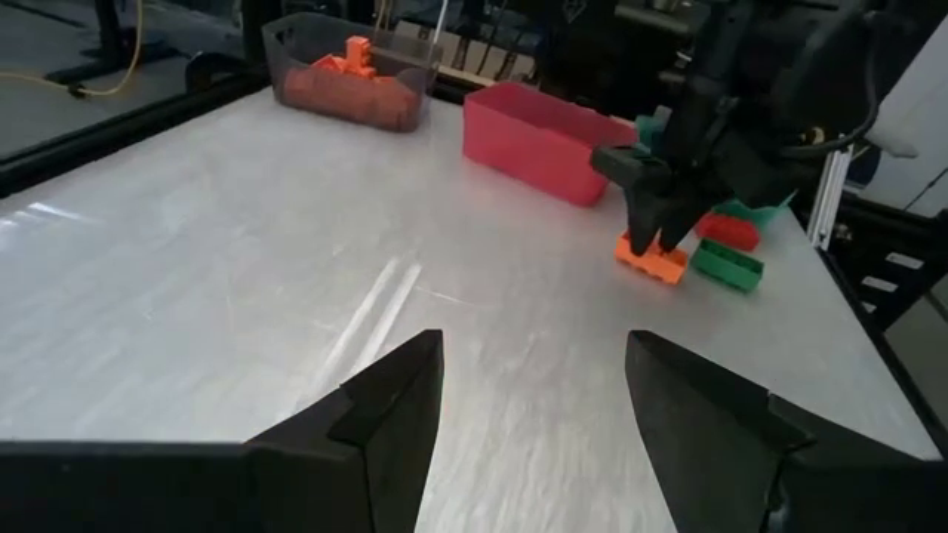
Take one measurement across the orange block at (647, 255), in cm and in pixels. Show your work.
Actual size ≈ 6.5 cm
Endpoints: (617, 243), (685, 272)
Size in pixels = √((685 − 617)² + (272 − 243)²) = 74 px
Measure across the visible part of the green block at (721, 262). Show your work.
Actual size ≈ 6.3 cm
Endpoints: (696, 251), (759, 280)
Size in pixels = √((759 − 696)² + (280 − 251)²) = 69 px
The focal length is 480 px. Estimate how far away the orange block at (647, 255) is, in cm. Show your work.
Depth = focal length × actual size ÷ size in pixels = 480 × 6.5 ÷ 74 = 42.2 cm
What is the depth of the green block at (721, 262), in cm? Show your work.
Depth = focal length × actual size ÷ size in pixels = 480 × 6.3 ÷ 69 = 43.8 cm
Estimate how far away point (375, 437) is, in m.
0.065
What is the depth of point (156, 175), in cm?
42.1
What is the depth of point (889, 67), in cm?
27.6
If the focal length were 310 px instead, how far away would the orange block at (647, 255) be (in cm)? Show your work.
Depth = focal length × actual size ÷ size in pixels = 310 × 6.5 ÷ 74 = 27.2 cm
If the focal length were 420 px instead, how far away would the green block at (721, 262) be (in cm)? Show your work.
Depth = focal length × actual size ÷ size in pixels = 420 × 6.3 ÷ 69 = 38.3 cm
